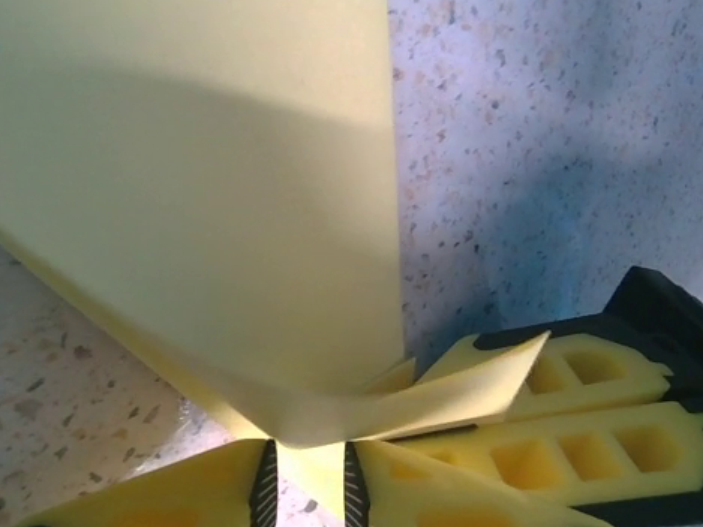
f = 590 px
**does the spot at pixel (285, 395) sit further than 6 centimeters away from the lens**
yes

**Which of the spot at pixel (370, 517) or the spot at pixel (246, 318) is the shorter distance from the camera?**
spot at pixel (370, 517)

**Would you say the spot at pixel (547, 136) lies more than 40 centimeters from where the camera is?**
no

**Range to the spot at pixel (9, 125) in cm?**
6.5

